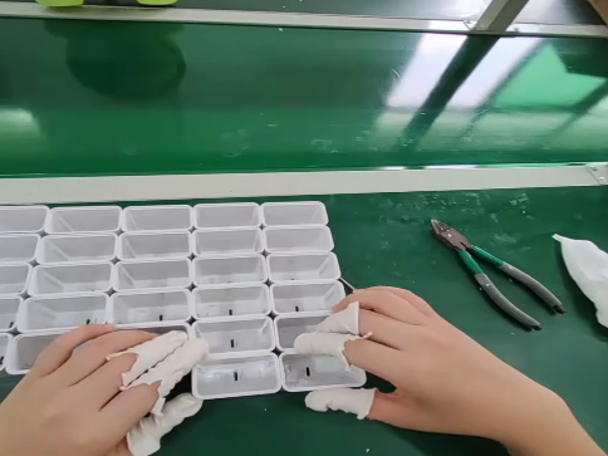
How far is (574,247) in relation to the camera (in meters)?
0.425

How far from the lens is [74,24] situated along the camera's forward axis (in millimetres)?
617

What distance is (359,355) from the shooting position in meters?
0.229

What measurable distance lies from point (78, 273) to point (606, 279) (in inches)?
18.66

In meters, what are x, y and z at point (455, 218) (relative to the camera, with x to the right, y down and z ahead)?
(0.159, -0.013, 0.433)

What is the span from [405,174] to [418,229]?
0.309ft

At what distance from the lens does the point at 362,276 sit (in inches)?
14.42

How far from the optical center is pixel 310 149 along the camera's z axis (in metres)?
0.471

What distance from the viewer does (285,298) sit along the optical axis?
346 millimetres

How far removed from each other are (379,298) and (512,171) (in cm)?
34.7

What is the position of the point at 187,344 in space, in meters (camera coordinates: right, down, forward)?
(-0.076, 0.100, 0.249)

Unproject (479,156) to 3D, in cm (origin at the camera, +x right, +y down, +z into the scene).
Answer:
(21.7, -11.8, 50.9)

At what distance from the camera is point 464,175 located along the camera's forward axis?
47.5 cm

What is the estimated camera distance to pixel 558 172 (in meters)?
0.507

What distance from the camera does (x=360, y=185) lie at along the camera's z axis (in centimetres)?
43.5

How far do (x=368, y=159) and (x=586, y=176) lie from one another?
272 millimetres
